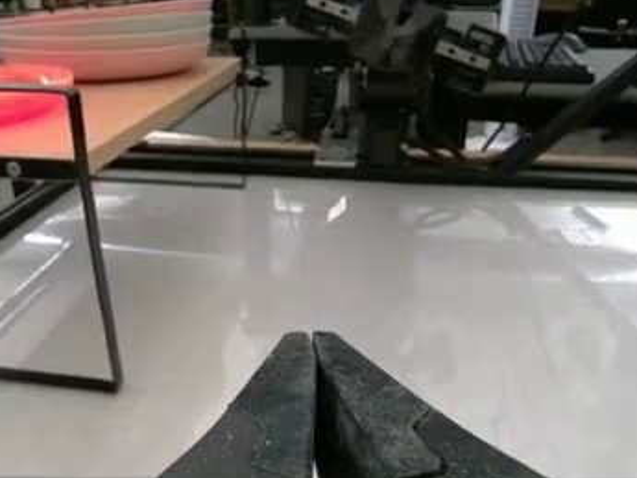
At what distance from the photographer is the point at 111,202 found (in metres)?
0.639

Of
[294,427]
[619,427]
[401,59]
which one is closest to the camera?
[294,427]

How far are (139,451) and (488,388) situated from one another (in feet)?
0.677

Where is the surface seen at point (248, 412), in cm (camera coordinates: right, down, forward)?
(-0.9, 2.2, 7.3)

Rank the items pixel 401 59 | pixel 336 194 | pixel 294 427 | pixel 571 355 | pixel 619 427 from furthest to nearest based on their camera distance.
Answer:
pixel 336 194 > pixel 401 59 > pixel 571 355 > pixel 619 427 > pixel 294 427

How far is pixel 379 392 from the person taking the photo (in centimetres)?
8.1

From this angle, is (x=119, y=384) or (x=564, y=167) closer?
(x=119, y=384)

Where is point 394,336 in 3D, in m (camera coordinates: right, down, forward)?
(0.051, 0.068, 0.416)

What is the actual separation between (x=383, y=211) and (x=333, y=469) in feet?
1.849

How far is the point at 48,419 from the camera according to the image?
1.043 ft

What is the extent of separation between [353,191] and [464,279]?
0.228 metres

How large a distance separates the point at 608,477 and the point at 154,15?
1.414 feet

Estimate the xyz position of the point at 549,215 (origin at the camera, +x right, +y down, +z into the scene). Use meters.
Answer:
(0.234, -0.024, 0.642)

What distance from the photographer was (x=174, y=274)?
489 millimetres

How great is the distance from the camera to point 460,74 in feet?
1.849

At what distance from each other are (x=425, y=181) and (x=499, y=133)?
23.6 centimetres

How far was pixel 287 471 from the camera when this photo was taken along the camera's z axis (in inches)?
2.35

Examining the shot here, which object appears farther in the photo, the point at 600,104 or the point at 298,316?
the point at 600,104

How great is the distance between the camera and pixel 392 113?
2.378 ft

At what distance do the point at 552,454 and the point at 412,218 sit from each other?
336mm

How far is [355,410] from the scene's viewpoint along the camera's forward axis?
74 mm

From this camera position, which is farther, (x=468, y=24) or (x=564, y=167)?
(x=564, y=167)

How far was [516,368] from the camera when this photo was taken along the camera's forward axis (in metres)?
0.388
